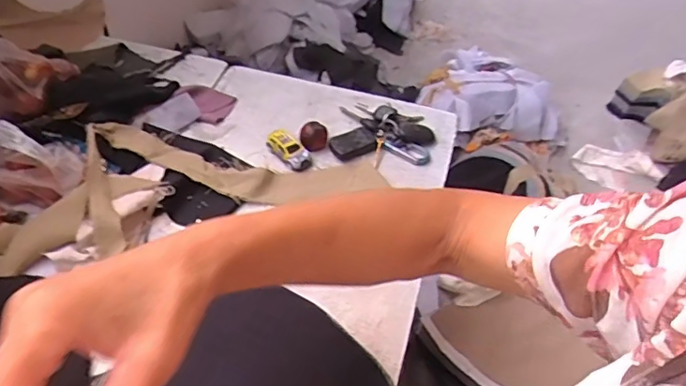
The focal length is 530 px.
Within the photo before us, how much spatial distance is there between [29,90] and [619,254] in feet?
2.160

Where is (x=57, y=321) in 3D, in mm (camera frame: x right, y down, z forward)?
(-110, 50, 207)

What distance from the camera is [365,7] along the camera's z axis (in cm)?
148.9

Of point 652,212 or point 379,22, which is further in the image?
point 379,22

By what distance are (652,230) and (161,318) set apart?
9.19 inches

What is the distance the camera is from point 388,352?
19.69 inches

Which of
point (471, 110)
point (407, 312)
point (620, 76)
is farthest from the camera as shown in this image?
point (620, 76)

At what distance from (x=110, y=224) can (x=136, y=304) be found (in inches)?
14.23

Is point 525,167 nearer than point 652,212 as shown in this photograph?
No

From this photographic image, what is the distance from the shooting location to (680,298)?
0.241 m

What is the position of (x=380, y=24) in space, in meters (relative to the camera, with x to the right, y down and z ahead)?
(0.106, -0.472, 1.498)

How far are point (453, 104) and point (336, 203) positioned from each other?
0.953m

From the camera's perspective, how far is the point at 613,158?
48.53 inches

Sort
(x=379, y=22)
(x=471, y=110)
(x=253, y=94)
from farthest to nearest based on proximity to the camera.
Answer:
1. (x=379, y=22)
2. (x=471, y=110)
3. (x=253, y=94)

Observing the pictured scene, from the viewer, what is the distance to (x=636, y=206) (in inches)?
10.85

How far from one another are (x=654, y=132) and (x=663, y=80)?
125mm

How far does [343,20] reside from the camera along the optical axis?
1.368 meters

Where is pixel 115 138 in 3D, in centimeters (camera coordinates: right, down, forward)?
(-26.9, -6.5, 63.3)

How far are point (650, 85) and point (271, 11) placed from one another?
0.915 m

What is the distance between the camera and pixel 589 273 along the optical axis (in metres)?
0.282

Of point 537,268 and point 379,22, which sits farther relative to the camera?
point 379,22

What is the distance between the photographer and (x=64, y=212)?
554mm

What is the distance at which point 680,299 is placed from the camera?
24.1cm
